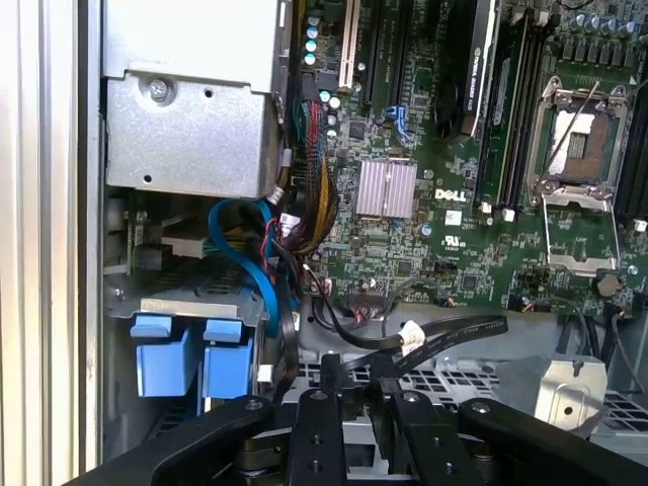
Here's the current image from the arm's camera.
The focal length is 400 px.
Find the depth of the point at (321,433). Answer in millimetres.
92 mm

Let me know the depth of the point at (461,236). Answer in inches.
12.9 in

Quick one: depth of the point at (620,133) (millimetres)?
323 mm

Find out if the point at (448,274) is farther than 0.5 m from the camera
No

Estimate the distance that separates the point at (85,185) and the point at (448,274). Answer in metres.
0.269 m

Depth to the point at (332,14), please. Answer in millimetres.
286 mm

